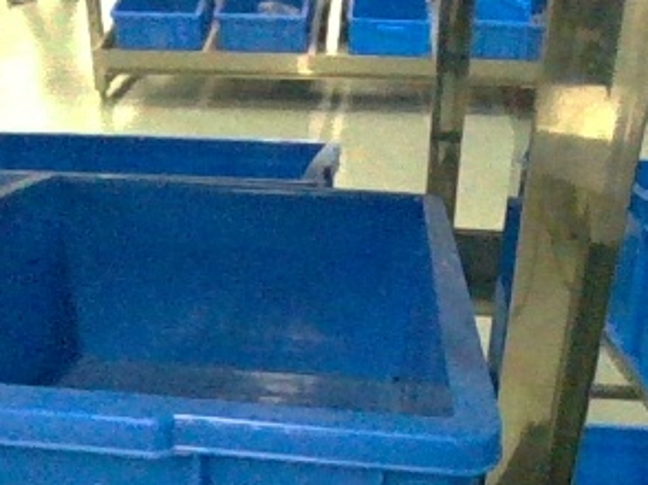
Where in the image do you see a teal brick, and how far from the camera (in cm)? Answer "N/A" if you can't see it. N/A
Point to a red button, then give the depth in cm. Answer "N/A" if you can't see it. N/A
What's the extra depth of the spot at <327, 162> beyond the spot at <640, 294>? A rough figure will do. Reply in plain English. By about 14cm.
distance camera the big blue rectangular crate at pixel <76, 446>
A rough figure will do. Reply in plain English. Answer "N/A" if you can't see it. 31cm or so.
